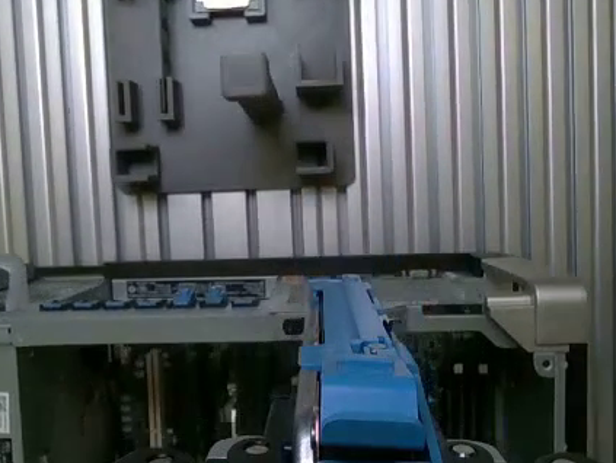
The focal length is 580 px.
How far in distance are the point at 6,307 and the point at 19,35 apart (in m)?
0.272

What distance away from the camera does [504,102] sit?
0.509 m

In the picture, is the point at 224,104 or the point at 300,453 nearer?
the point at 300,453

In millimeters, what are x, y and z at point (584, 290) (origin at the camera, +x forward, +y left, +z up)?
(340, -163, -35)

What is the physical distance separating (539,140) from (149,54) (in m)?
0.348

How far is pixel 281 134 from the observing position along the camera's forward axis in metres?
0.499

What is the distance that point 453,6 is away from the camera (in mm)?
511

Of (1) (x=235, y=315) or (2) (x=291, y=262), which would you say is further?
(2) (x=291, y=262)

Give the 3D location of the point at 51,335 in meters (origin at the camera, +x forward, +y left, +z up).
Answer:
(0.340, 0.153, -0.062)

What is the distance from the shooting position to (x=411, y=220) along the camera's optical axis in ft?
1.679

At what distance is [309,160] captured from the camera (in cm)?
48.7

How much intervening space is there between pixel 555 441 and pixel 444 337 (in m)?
0.143

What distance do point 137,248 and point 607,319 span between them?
16.69 inches

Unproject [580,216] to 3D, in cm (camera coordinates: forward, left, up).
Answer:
(51.0, -24.0, 1.3)

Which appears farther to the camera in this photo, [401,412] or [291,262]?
[291,262]

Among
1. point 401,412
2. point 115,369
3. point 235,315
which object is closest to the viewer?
point 401,412

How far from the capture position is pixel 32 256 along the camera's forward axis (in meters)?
0.511

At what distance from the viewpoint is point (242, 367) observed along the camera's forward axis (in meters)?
0.494

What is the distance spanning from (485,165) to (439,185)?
0.045 m

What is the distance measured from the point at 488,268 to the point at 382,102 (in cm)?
17.5

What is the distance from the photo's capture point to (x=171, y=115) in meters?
0.479

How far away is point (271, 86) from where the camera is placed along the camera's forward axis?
14.99 inches

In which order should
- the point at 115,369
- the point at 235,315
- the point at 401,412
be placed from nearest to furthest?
the point at 401,412, the point at 235,315, the point at 115,369
